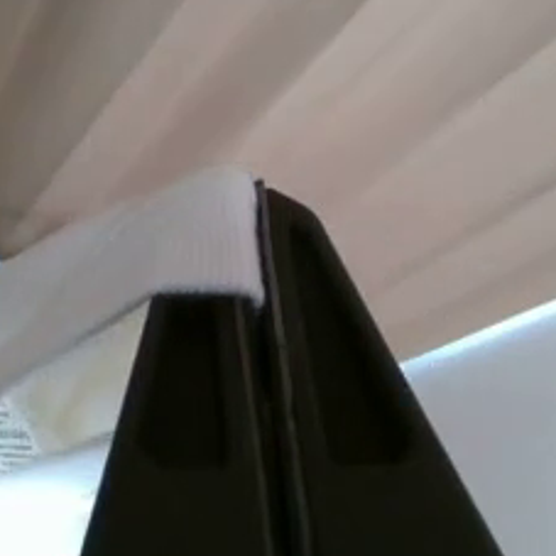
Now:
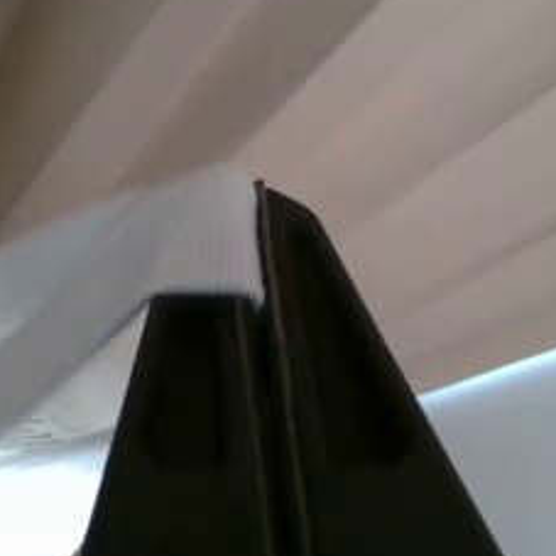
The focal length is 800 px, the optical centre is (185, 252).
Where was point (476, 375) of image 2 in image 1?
[479, 330]
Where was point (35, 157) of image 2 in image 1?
[72, 130]
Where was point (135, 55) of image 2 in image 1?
[173, 27]
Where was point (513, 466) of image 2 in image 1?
[528, 409]
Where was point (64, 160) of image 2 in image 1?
[100, 132]
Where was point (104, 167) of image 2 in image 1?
[137, 137]
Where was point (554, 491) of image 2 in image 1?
out of view
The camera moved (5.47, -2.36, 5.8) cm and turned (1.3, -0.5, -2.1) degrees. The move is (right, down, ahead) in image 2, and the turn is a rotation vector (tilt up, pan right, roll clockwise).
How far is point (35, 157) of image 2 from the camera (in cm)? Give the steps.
Match in image 1: (72, 130)
Lens distortion: small
With the camera's turn undone = (72, 130) rotated by (-1.3, 0.5, 2.1) degrees = (84, 145)
Disparity in x = 84 - 35 = 49 px
Pixels from centre = 84 - 185 = -101 px
Depth = (focal length · move right - pixels from centre · move ahead) / disparity = (800 · 5.47 - (-101) · 5.8) / 49 = (4376 - (-585.8)) / 49 = 4961.8 / 49 = 101.3 cm
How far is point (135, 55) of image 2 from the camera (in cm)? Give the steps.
Match in image 1: (173, 27)
Lens distortion: small
With the camera's turn undone = (173, 27) rotated by (-1.3, 0.5, 2.1) degrees = (188, 46)
Disparity in x = 188 - 135 = 53 px
Pixels from centre = 188 - 185 = 3 px
Depth = (focal length · move right - pixels from centre · move ahead) / disparity = (800 · 5.47 - 3 · 5.8) / 53 = (4376 - 17.4) / 53 = 4358.6 / 53 = 82.2 cm
